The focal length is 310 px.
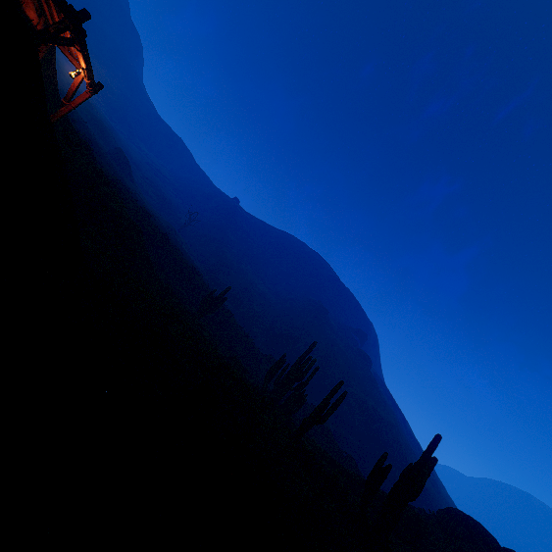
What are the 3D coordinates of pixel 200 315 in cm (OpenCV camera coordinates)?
(-647, 339, 2701)

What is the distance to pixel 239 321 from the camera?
5490 cm

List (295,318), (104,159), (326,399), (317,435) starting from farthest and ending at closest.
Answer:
(295,318) → (104,159) → (317,435) → (326,399)

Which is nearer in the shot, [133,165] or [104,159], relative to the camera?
[104,159]

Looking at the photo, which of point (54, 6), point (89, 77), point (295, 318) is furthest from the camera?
point (295, 318)

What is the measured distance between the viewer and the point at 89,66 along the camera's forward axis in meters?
11.9

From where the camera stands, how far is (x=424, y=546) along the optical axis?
1702 centimetres

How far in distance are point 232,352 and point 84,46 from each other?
27.2m

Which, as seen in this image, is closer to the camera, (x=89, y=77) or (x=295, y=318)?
(x=89, y=77)

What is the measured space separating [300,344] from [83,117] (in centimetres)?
5641

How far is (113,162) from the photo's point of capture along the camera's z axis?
51.4 metres

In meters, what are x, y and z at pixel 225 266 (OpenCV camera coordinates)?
(-10.48, -1.99, 65.77)

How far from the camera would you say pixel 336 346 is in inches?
2567

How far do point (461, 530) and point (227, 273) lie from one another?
172 feet

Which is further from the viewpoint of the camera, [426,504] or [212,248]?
[212,248]

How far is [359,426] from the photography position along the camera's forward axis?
48.7 metres

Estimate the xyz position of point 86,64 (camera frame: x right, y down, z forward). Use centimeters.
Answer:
(-690, -771, 1122)

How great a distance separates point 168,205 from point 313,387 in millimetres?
52344

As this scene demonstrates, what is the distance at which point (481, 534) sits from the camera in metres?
19.1

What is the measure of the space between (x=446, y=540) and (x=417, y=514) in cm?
440

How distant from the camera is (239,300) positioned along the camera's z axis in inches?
2366

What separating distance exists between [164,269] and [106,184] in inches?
458

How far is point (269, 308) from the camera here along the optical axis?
65.7 m
